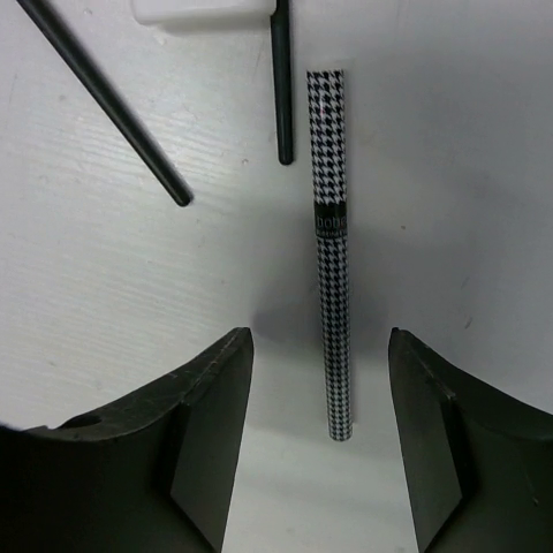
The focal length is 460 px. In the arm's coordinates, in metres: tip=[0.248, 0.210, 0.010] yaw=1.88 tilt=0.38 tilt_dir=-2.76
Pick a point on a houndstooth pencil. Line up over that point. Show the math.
Houndstooth pencil: at (326, 95)
Spot straight below the gripper: (319, 332)
Gap right in the picture ≈ 0.003 m
Gap up in the picture ≈ 0.075 m
Picture right, in the arm's axes = (cos(yaw), sin(yaw)) = (cos(1.88), sin(1.88)) = (-0.304, 0.953)
Picture up, in the arm's axes = (-sin(yaw), cos(yaw)) = (-0.953, -0.304)
Move = gap right × picture right + gap up × picture up = 0.003 × (-0.304, 0.953) + 0.075 × (-0.953, -0.304) = (-0.072, -0.020) m
New position = tip + move = (0.248, 0.210) + (-0.072, -0.020) = (0.176, 0.190) m
Distance to move = √((-0.072)² + (-0.020)²) = 0.075 m
Lined up already (within 0.02 m)? 0.075 ≥ 0.02, so no
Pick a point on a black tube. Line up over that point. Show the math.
Black tube: at (47, 20)
Spot straight below the gripper: (319, 332)
Gap right in the picture ≈ -0.066 m
Gap up in the picture ≈ 0.093 m
Picture right, in the arm's axes = (cos(yaw), sin(yaw)) = (cos(1.88), sin(1.88)) = (-0.304, 0.953)
Picture up, in the arm's axes = (-sin(yaw), cos(yaw)) = (-0.953, -0.304)
Move = gap right × picture right + gap up × picture up = -0.066 × (-0.304, 0.953) + 0.093 × (-0.953, -0.304) = (-0.069, -0.091) m
New position = tip + move = (0.248, 0.210) + (-0.069, -0.091) = (0.179, 0.119) m
Distance to move = √((-0.069)² + (-0.091)²) = 0.114 m
Lined up already (within 0.02 m)? 0.114 ≥ 0.02, so no
